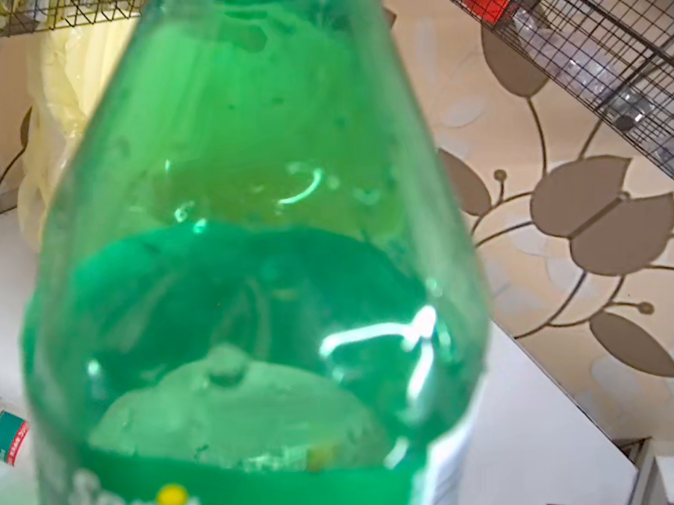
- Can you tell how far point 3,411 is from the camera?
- approximately 14.5 inches
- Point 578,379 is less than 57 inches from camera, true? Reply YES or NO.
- YES
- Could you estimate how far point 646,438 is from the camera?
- approximately 31.8 inches
